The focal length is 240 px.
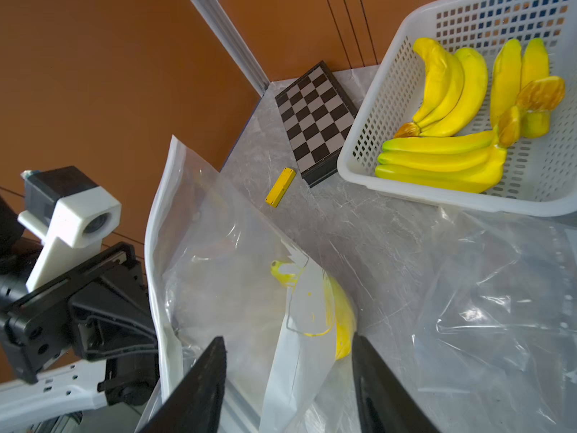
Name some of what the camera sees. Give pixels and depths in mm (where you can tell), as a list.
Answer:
- small yellow block (280,186): 563 mm
- bag (232,262)

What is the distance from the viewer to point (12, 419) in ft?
1.083

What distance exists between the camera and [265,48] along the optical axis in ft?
2.413

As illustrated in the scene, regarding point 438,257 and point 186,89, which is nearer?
point 438,257

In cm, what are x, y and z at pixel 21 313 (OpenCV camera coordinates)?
(-18.3, 6.2, 16.8)

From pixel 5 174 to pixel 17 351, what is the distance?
1.664ft

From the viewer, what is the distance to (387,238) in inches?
15.67

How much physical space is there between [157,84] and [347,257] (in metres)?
0.631

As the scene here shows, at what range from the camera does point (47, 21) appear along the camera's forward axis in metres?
0.474

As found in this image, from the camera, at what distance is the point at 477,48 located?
16.43 inches

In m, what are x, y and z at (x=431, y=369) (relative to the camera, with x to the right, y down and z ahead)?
(0.177, 0.176, 0.303)

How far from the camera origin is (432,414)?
28.6 cm

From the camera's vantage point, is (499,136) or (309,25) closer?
(499,136)

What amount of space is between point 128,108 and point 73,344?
22.47 inches

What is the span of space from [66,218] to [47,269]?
0.178 feet

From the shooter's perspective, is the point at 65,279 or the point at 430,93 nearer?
the point at 65,279

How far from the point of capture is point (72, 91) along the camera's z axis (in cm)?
52.1

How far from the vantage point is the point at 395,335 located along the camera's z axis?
337 mm
